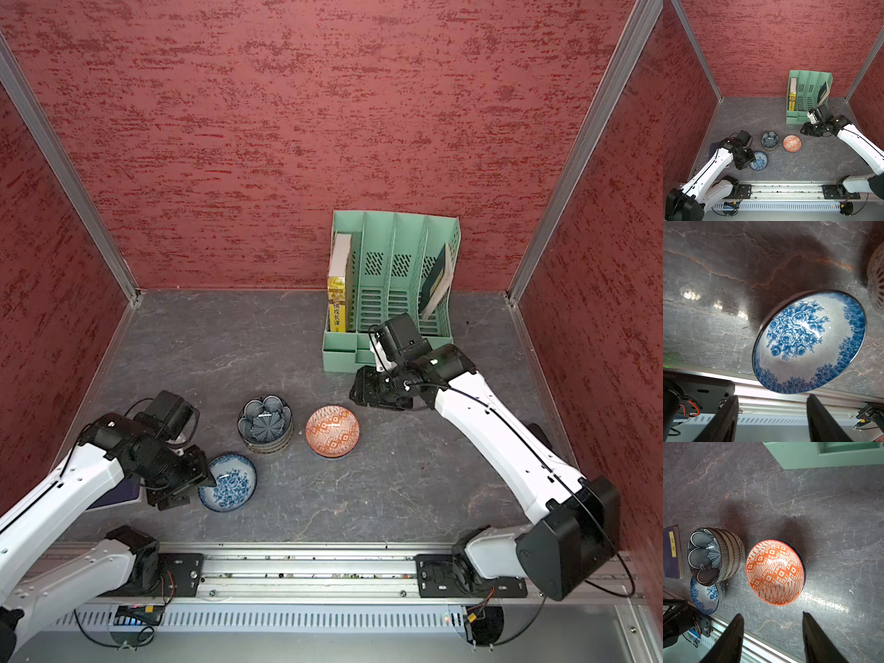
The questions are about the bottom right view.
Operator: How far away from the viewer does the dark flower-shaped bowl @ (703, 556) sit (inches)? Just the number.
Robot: 11.8
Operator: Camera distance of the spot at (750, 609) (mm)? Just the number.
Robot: 354
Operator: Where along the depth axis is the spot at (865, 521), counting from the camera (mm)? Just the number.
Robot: 224
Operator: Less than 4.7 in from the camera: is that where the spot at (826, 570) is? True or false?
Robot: false
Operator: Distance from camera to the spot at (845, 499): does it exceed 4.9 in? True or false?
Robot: true
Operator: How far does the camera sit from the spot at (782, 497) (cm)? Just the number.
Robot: 28.1
